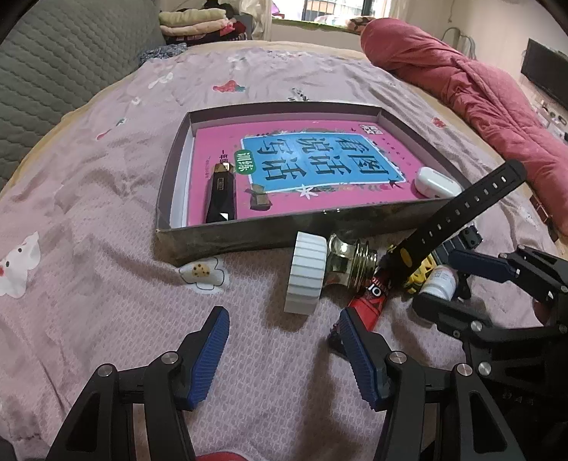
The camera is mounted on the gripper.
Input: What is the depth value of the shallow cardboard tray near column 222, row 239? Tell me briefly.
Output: About 14.9cm from the camera.
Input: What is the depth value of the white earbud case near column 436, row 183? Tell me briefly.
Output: About 20.7cm from the camera.
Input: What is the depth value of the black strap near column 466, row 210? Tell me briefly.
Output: About 10.5cm from the camera.
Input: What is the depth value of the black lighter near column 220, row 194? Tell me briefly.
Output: About 16.9cm from the camera.
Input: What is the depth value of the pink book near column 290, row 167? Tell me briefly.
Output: About 23.4cm from the camera.
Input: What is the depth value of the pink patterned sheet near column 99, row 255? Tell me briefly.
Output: About 13.9cm from the camera.
